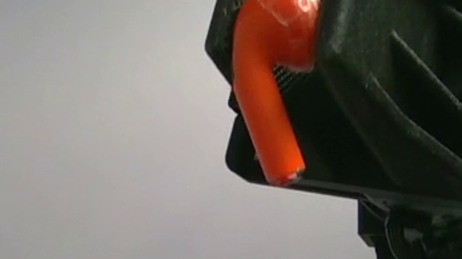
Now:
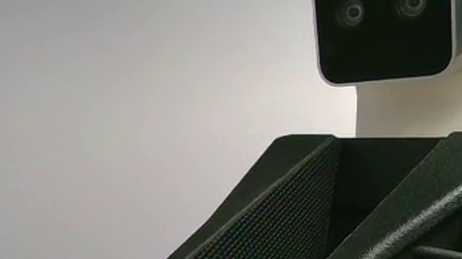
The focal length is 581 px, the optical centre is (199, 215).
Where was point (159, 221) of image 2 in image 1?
[105, 189]
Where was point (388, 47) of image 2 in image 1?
moved
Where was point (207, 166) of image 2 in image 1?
[146, 128]
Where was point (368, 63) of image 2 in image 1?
moved
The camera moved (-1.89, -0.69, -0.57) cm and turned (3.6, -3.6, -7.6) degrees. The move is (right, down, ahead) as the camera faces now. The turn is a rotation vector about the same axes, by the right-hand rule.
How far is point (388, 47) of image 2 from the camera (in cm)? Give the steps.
In image 1: it moved, so can't triangulate
Depth ≈ 16.0 cm
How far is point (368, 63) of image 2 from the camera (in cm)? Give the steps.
In image 1: it moved, so can't triangulate
Depth ≈ 16.4 cm
